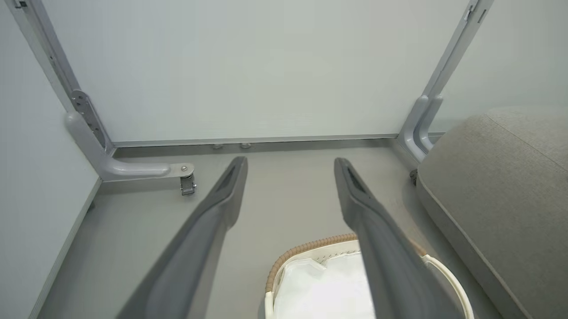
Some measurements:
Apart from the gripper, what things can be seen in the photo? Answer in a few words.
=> White panels with metal supports, a basket with a white lining, a padded grey object, floor
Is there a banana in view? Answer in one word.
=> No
Where along the depth axis is the surface at (93, 172), counting from the camera?
=> 46.9 cm.
Please tell me the depth of the surface at (269, 225) as seen from the camera.
=> 54.4 cm.
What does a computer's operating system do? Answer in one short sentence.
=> It manages the computer's hardware and lets other programs run.
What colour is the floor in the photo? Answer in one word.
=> Grey
